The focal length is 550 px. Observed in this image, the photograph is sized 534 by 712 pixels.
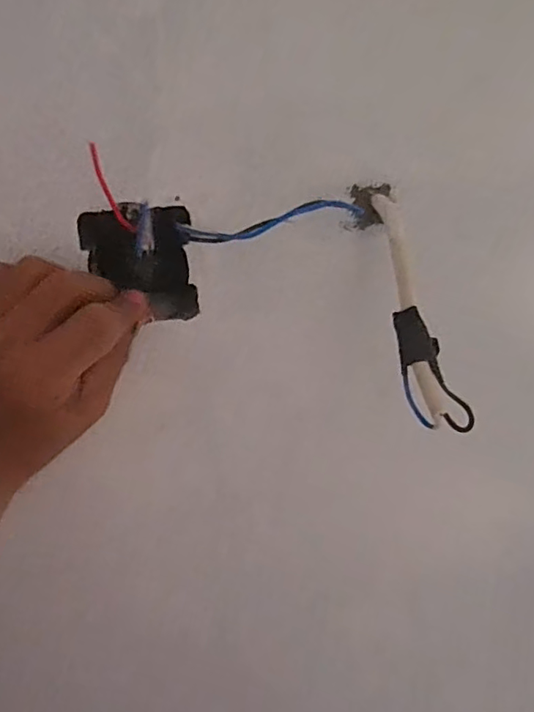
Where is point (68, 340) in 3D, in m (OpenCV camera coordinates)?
(-0.097, -0.007, 0.261)

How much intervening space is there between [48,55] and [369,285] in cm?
21.4

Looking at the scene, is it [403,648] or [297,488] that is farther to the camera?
[403,648]

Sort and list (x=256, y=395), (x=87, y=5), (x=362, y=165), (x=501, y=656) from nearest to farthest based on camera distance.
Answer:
(x=87, y=5)
(x=362, y=165)
(x=256, y=395)
(x=501, y=656)

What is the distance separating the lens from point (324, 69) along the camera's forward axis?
0.987 ft

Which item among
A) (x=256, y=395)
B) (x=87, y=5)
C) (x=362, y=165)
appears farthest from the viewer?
(x=256, y=395)

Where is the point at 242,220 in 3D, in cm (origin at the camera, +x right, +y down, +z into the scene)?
(-1.5, -7.6, 31.4)

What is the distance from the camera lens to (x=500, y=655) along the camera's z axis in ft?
1.507

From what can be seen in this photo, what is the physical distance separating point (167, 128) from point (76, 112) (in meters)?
0.048

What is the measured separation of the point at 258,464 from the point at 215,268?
13.5 centimetres

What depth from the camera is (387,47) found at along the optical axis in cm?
30.3

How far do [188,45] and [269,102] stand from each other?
2.00 inches

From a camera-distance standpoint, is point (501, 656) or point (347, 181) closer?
point (347, 181)

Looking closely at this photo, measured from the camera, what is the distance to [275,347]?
0.346 metres

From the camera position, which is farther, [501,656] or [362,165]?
[501,656]

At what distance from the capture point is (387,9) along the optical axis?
0.297 meters

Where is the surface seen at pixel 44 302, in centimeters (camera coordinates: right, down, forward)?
(-10.9, -2.6, 26.1)

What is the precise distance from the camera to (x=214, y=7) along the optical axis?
0.280 meters

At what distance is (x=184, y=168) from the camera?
30.3 cm

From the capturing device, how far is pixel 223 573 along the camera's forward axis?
40.2cm

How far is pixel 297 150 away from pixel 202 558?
0.916 feet

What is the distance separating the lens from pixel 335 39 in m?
0.297

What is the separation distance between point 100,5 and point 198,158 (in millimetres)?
86
